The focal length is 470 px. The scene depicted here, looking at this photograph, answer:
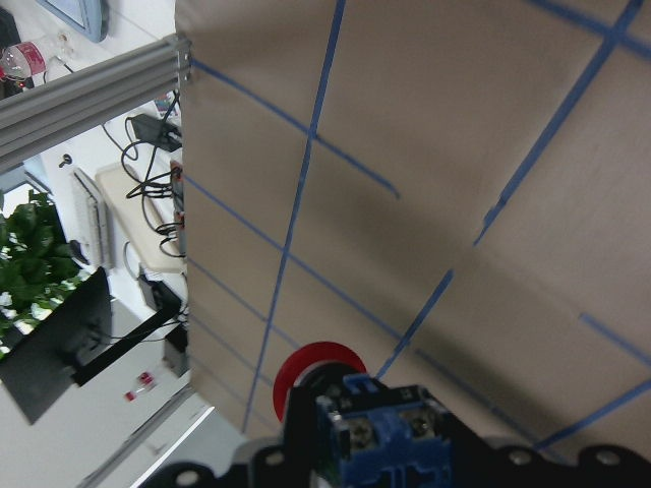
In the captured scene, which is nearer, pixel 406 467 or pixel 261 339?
pixel 406 467

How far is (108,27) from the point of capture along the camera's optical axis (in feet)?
3.127

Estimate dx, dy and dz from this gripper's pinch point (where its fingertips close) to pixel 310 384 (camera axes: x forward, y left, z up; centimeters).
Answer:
(0.8, 1.8, 0.8)

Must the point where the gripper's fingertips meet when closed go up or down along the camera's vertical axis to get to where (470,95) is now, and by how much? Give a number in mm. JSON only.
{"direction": "up", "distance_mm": 199}

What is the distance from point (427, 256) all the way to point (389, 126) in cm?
17.5

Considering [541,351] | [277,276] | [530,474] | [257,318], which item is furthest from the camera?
[257,318]

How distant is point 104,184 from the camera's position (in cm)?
115.7

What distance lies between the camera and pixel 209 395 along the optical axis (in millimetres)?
1504

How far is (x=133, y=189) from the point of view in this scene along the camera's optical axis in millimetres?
1110

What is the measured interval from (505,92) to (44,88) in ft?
1.786

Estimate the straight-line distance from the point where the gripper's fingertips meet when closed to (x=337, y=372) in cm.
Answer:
2.1

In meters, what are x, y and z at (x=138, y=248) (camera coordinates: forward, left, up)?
(1.258, 0.502, -0.012)

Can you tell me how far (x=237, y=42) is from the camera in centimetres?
58.3

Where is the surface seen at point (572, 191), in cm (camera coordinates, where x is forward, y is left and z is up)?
(44.4, -22.9, 4.9)

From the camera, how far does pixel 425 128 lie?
19.57 inches

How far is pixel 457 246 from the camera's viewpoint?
56.2cm

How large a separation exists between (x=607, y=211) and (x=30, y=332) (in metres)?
1.105

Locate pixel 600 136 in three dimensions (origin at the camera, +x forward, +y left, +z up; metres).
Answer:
(0.402, -0.232, 0.092)

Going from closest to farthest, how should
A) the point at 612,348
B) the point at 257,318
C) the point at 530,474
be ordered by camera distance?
the point at 530,474 < the point at 612,348 < the point at 257,318

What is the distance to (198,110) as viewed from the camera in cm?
70.6

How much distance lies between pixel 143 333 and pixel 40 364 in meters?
0.281

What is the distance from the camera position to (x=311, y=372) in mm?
181

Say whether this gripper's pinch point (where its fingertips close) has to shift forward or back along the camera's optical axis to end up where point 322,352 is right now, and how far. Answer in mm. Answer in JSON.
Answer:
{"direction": "forward", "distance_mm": 41}

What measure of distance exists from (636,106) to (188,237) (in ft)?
2.613

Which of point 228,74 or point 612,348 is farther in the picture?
point 228,74

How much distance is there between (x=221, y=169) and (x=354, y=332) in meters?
0.348

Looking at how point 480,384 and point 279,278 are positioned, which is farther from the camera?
point 279,278
